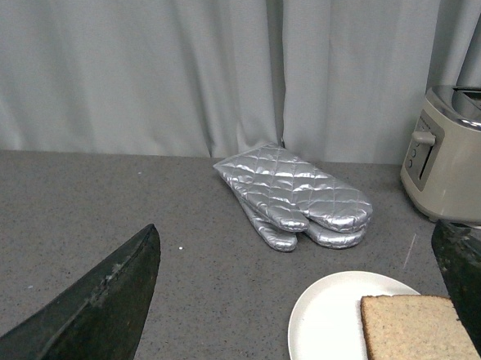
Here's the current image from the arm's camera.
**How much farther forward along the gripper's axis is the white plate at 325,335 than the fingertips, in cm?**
approximately 14.7 cm

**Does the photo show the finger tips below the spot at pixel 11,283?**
no

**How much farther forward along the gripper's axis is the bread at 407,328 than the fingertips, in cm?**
approximately 14.5 cm

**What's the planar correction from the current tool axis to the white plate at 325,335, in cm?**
6.3 cm to the right; 27.7 cm down

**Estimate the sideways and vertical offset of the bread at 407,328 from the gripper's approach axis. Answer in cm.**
15.3 cm to the right; 26.4 cm down

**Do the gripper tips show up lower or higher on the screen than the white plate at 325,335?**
higher

